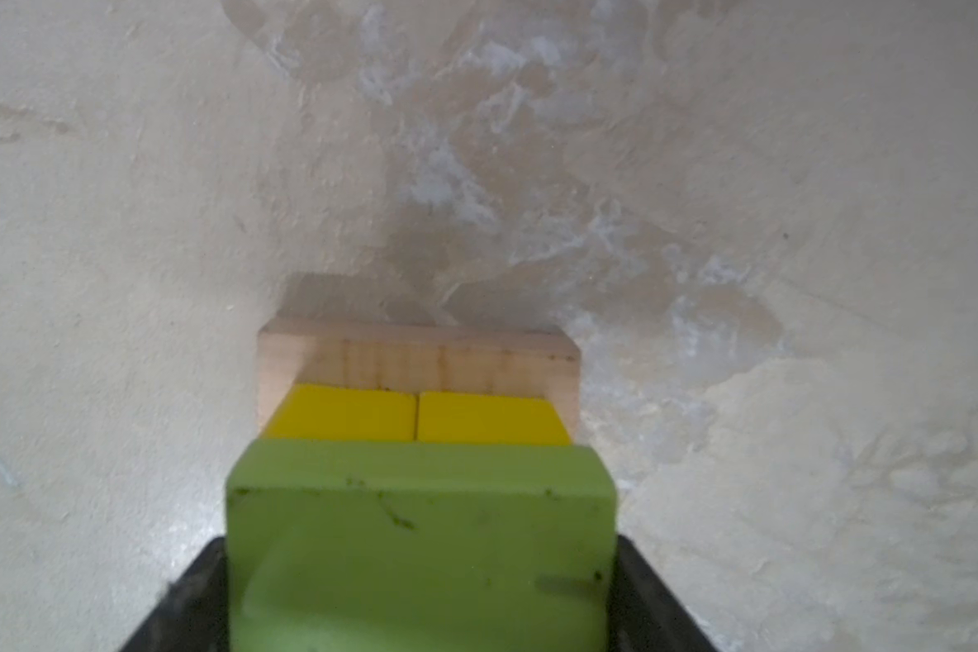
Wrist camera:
| fingers to the tan bars forward along the approach axis | 4.4 cm |
| claw alignment to the tan bars | right by 0.2 cm, up by 1.0 cm |
